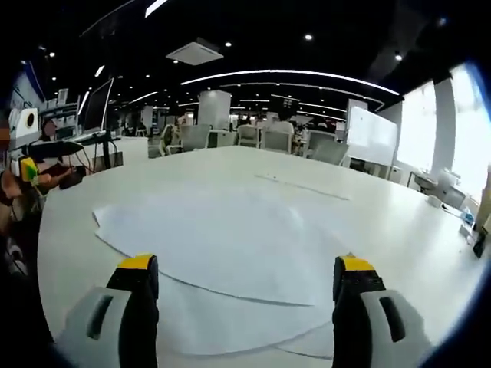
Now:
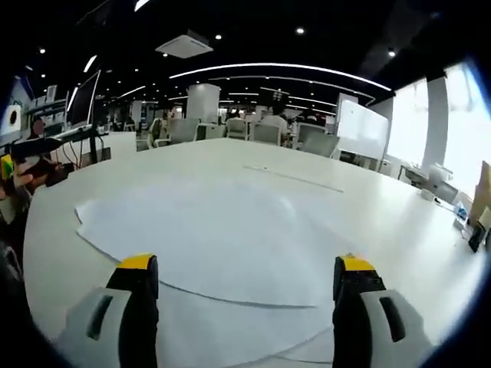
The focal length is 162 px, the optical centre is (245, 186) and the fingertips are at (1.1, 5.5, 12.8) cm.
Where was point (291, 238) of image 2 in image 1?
[296, 243]
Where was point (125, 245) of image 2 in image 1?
[141, 247]
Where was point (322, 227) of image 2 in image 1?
[328, 235]
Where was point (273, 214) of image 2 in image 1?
[281, 221]
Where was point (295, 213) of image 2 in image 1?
[302, 221]
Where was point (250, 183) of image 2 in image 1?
[259, 191]
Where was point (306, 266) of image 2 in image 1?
[308, 268]
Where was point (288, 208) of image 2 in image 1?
[296, 217]
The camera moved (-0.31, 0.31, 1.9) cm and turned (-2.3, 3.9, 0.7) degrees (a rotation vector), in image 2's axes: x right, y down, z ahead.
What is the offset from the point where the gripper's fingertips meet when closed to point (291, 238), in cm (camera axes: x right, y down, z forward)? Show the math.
Same point in image 1: (296, 243)
Lens distortion: small
Corrected for the turn = (296, 243) rotated by (2.3, -3.9, -0.7) degrees = (284, 234)
Parallax in x = 284 − 291 = -7 px, too small to triangulate
Estimated depth ≈ 19.1 cm
Right of the camera ≈ 5.7 cm
Down from the camera ≈ 6.6 cm
Offset = (right, down, depth) − fingertips = (5.7, 6.6, 19.1) − (1.1, 5.5, 12.8) = (4.6, 1.1, 6.3) cm
Between the fingers? no
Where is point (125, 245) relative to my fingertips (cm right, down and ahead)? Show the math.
Same point in image 1: (141, 247)
Lens distortion: too large to triangulate
Estimated depth ≈ 13.5 cm
Right of the camera ≈ -13.5 cm
Down from the camera ≈ 6.7 cm
Offset = (right, down, depth) − fingertips = (-13.5, 6.7, 13.5) − (1.1, 5.5, 12.8) = (-14.6, 1.2, 0.7) cm
Between the fingers? no
